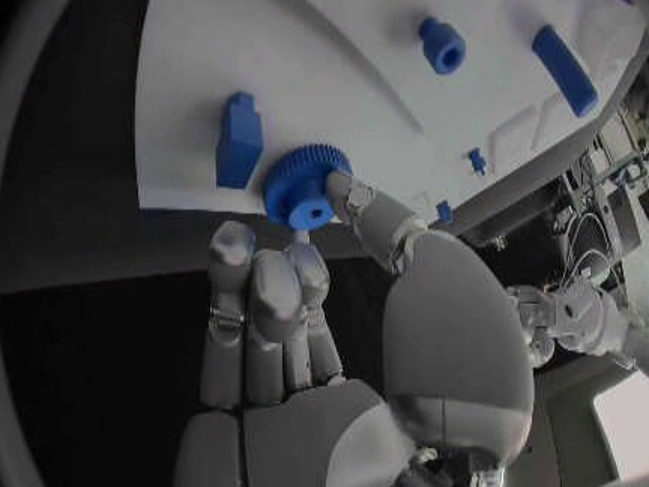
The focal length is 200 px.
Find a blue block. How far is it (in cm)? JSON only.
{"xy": [239, 146], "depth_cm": 5.8}
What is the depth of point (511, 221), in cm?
116.5
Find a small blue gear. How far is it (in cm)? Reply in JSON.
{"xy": [295, 190], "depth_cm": 11.7}
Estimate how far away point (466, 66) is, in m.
0.070
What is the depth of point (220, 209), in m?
0.119
